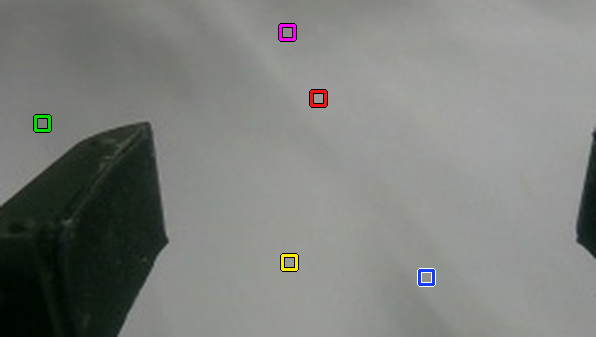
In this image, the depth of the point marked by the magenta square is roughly 26.4 cm.
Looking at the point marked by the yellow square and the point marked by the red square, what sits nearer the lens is the point marked by the yellow square.
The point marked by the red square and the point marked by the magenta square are 5.2 cm apart.
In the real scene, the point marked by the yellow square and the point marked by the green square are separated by 15.1 cm, point to point.
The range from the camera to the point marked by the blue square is 16.9 cm.
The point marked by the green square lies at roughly 26.0 cm from the camera.
